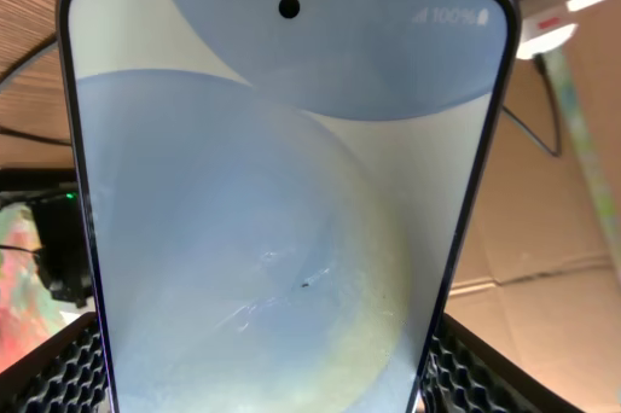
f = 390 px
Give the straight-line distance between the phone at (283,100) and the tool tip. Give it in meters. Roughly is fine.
About 0.06 m straight-line.

